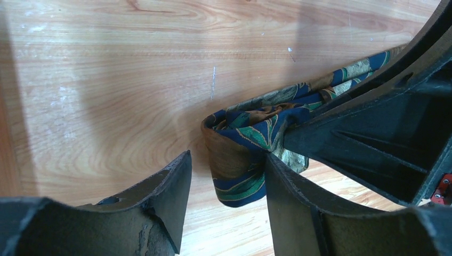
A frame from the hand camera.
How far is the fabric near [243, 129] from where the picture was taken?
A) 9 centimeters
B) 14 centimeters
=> B) 14 centimeters
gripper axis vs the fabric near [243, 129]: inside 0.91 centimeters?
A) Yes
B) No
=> B) No
